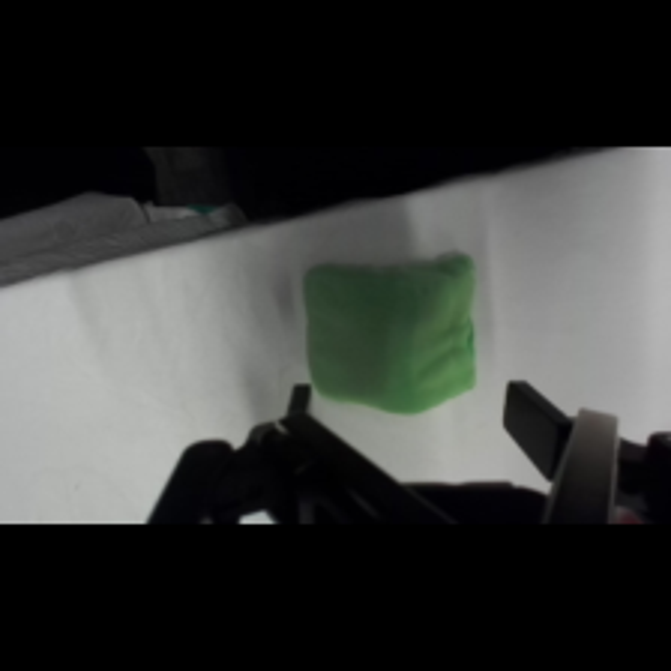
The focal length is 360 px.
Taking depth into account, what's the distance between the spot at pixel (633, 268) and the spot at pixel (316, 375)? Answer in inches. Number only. 7.7
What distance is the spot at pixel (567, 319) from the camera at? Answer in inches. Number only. 8.6
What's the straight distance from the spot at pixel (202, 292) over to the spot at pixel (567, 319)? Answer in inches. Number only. 8.6
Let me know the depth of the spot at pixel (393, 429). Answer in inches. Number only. 9.2
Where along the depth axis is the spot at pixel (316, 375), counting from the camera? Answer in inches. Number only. 8.3
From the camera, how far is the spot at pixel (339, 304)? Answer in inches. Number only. 7.5
